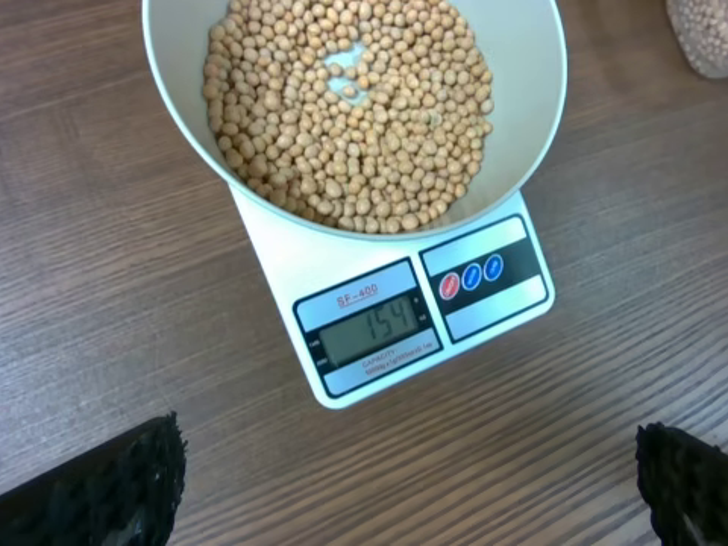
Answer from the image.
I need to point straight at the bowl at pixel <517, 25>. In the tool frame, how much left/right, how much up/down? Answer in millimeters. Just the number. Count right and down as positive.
(+45, -76)
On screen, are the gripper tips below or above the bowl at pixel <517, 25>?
below
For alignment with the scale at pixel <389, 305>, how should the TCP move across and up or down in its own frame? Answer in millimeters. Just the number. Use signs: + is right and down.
(-18, +60)
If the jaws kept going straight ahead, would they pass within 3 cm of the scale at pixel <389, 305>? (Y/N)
N
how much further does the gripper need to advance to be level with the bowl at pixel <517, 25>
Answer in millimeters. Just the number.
190
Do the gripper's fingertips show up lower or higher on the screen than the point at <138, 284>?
lower
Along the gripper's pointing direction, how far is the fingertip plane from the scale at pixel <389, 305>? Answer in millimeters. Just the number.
160
